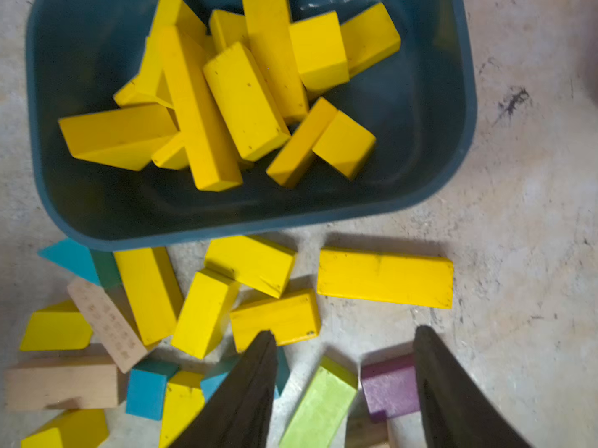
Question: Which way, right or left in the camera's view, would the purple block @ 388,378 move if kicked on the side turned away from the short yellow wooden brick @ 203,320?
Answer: Left.

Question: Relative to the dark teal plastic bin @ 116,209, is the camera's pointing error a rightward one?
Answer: Yes.

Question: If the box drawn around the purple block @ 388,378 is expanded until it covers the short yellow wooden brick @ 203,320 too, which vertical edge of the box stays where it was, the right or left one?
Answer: Right.

